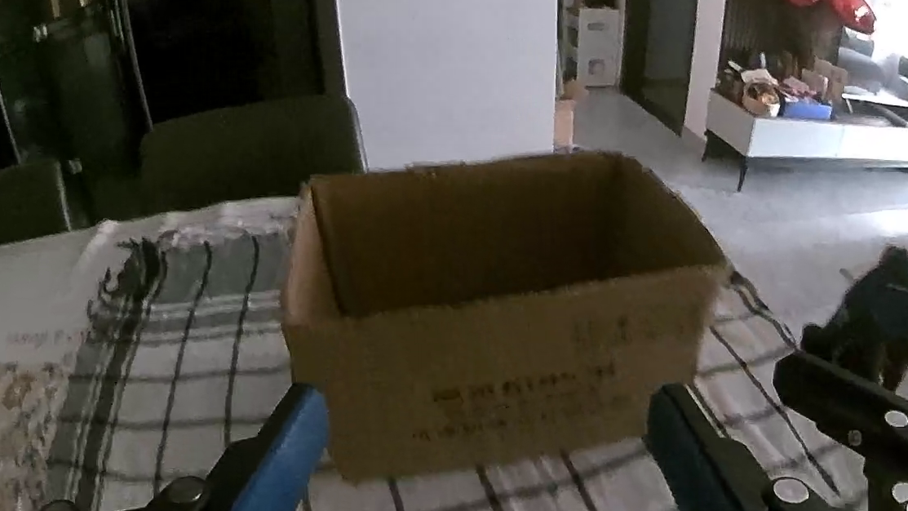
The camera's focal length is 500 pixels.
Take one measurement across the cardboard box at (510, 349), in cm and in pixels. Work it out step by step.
True size ~ 19.8 cm
Edges: (493, 163), (521, 457)
Apparent size = sqrt((521 - 493)**2 + (457 - 163)**2) = 295 px
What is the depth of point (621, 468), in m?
0.31
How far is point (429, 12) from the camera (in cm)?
120.6
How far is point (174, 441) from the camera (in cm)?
31.6
